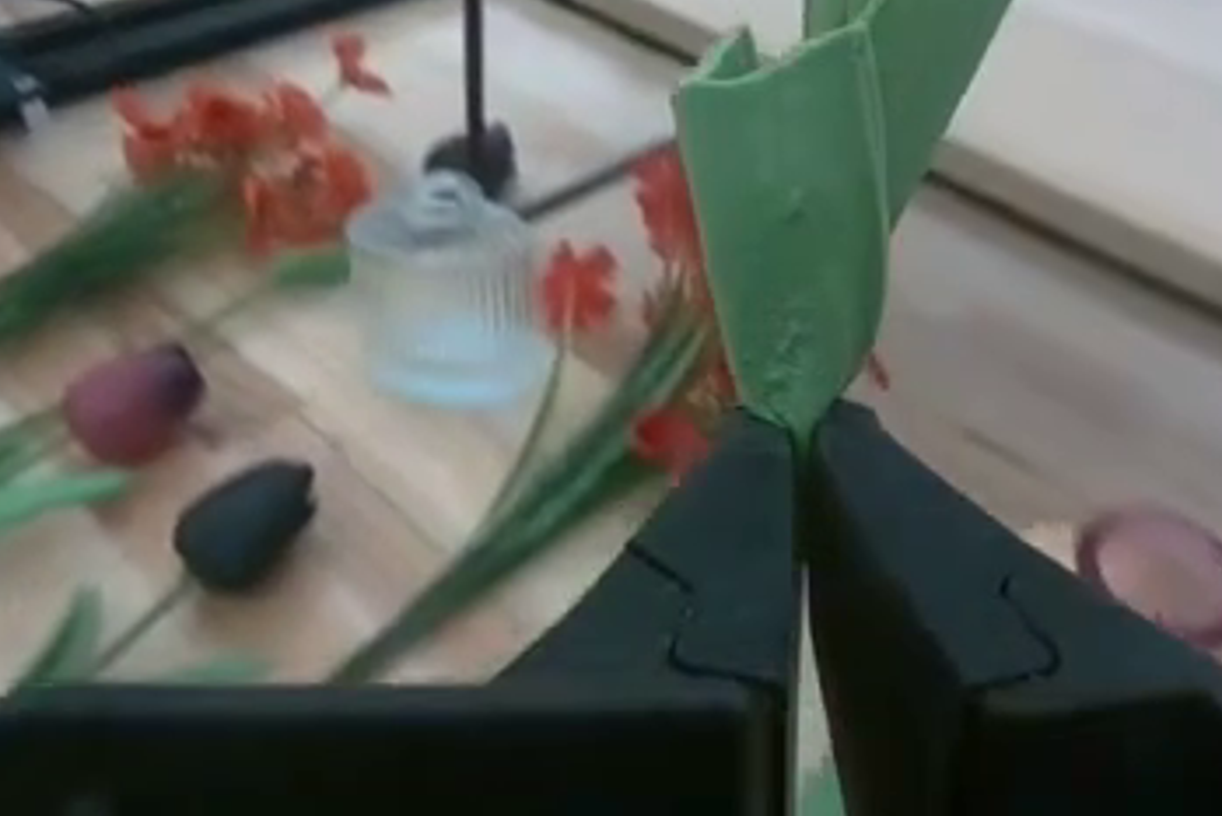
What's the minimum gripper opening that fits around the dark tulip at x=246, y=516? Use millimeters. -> around 29 millimeters
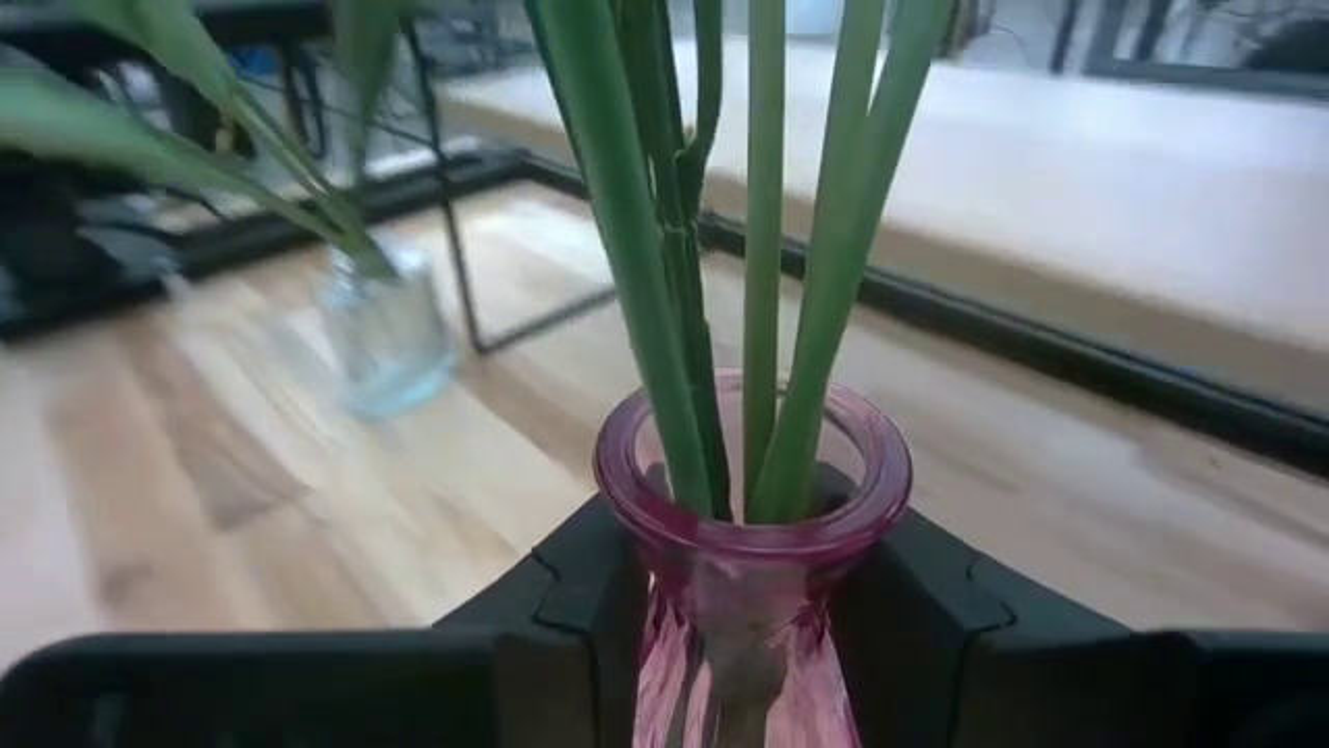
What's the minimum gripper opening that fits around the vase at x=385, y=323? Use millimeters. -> around 56 millimeters
